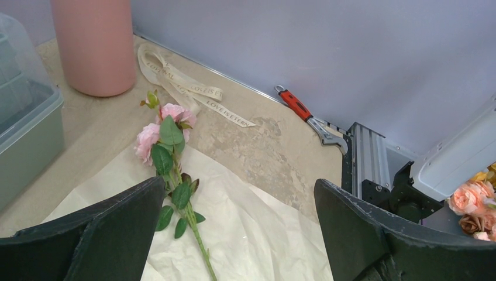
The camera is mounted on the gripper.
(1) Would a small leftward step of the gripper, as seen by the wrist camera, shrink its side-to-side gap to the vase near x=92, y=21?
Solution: Yes.
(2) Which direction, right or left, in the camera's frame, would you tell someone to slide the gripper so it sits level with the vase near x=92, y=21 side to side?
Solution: Left.
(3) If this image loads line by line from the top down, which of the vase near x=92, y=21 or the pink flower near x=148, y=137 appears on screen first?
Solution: The vase.
